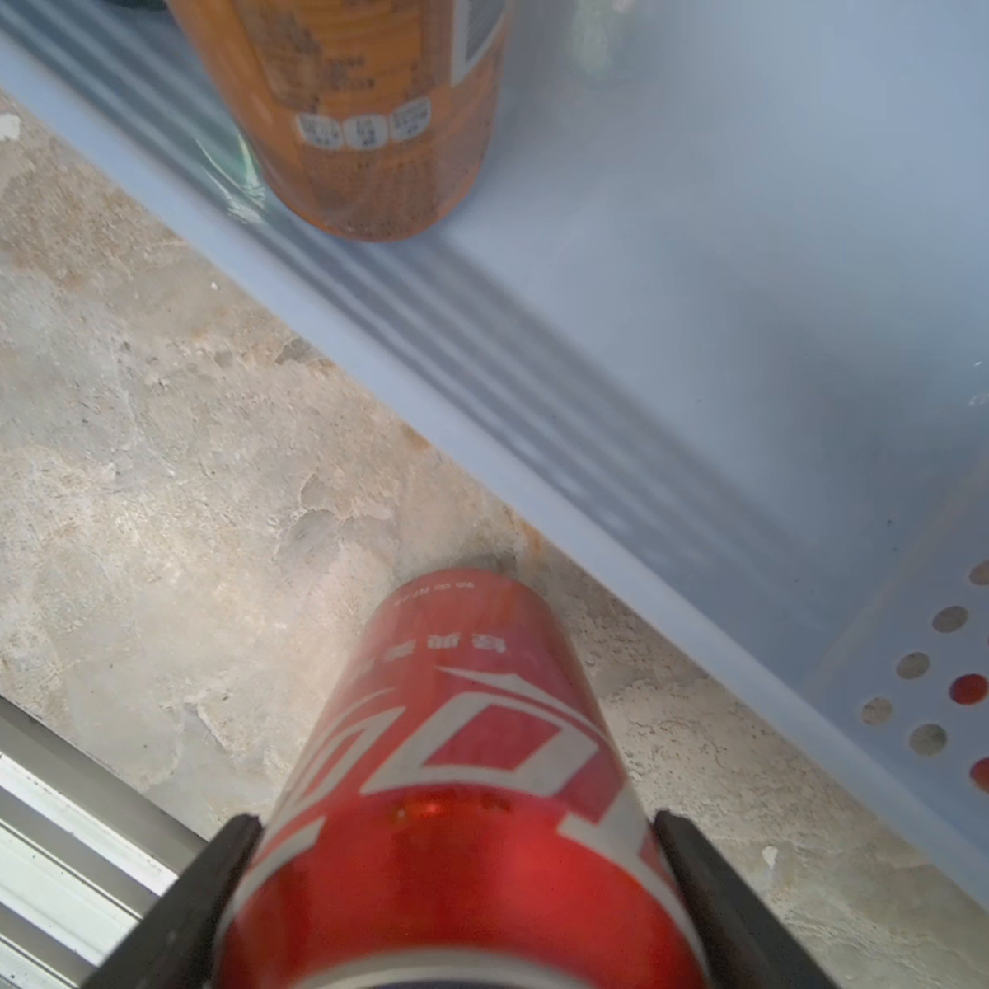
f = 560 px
Input: Sideways distance, fingertips to the yellow-orange can? Report lengths in millimetres. Tell me briefly.
Output: Approximately 17 mm left.
Input: Is the yellow-orange can higher or lower than the gripper's aim point in the wrist camera, and by what distance? Report lengths in millimetres. Tell me briefly.
Output: Looks like 106 mm up.
Input: What is the remaining forward travel for the fingers to reach the yellow-orange can? Report lengths in millimetres. Tell me briefly.
Output: About 48 mm along the axis.
